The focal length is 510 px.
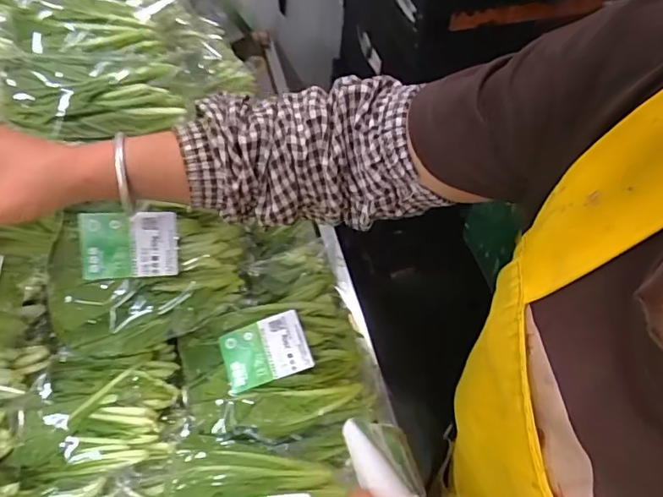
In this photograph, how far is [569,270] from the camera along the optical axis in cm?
26.2

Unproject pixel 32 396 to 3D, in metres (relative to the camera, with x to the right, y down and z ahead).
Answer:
(-0.265, 0.131, 0.449)

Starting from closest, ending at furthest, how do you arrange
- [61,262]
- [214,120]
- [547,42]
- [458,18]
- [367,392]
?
[547,42]
[214,120]
[61,262]
[367,392]
[458,18]

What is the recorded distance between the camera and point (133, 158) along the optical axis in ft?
1.206

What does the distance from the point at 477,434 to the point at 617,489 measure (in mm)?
120

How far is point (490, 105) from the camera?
29.7cm

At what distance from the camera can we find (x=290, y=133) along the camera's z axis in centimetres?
37.8

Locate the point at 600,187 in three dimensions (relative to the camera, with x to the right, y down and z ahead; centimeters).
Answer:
(13.2, -3.0, 24.7)

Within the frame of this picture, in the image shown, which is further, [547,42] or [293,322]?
[293,322]

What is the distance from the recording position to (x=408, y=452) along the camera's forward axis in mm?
452

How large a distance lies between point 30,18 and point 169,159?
305 millimetres

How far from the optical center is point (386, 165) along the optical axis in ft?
1.200

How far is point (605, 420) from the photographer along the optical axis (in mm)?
242

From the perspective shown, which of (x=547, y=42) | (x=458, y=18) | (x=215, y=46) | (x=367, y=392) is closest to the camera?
(x=547, y=42)

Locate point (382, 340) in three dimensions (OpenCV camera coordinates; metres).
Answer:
(0.136, 0.244, 1.345)

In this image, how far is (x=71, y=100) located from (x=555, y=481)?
0.499 m

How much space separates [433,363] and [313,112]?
1.127m

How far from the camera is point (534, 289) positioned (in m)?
0.278

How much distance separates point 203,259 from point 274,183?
14.0 centimetres

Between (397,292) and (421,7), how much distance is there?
66.5 centimetres

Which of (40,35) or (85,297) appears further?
(40,35)

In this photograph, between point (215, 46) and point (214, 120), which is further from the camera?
point (215, 46)

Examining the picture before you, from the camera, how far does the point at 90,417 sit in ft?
1.488
